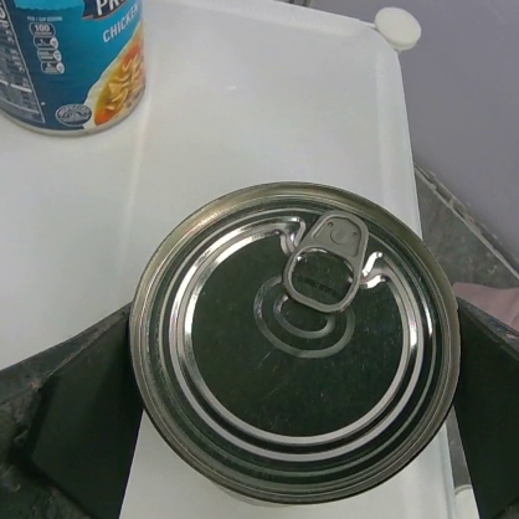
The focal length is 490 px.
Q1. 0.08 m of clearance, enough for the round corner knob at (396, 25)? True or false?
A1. true

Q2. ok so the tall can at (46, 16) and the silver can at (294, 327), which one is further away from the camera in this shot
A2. tall can

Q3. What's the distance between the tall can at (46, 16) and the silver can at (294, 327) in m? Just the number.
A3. 0.160

